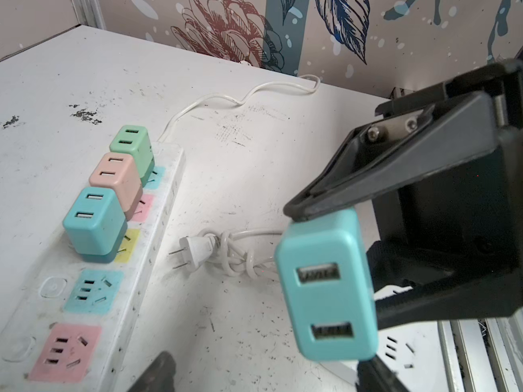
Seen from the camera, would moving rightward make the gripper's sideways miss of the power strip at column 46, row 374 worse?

Yes

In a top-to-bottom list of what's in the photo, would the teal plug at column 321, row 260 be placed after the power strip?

No

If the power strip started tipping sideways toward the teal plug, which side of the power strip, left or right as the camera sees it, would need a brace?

Right

